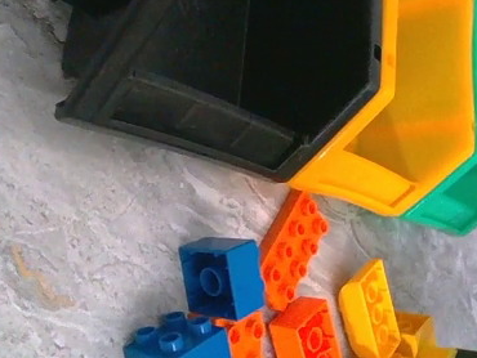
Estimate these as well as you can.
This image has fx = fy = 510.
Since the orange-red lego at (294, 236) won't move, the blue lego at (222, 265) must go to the right in the image to meet it.
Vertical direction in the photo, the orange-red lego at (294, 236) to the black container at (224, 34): up.
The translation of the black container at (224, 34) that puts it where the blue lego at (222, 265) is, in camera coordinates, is 0.0 centimetres left, 11.3 centimetres down and 4.2 centimetres back.
